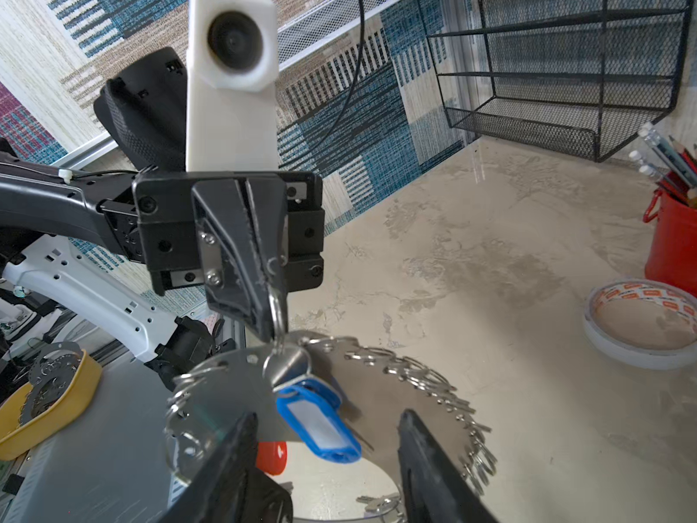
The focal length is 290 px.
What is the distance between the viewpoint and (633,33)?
0.435 metres

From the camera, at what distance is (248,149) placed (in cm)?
15.8

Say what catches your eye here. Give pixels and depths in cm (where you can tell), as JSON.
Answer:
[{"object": "blue-tag key", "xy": [318, 421], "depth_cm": 9.9}, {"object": "red tag", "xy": [272, 454]}]

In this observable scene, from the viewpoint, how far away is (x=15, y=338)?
0.980 m

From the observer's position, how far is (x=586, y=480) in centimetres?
27.4

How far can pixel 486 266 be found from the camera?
0.477 m

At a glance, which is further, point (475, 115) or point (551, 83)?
point (475, 115)

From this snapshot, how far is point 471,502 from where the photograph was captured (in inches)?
2.47

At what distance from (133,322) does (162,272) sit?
1.017 ft

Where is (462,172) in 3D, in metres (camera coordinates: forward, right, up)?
(0.685, 0.256, 0.189)

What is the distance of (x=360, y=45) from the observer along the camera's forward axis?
575mm

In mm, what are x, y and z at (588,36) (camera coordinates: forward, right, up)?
(488, 377, 333)

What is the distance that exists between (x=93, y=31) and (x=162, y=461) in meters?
0.691

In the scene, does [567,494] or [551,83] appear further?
[551,83]

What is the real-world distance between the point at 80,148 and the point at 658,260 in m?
0.895

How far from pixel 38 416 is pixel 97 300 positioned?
18.36 inches

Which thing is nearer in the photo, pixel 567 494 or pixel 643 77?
pixel 567 494

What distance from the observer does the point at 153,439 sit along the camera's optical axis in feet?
1.633
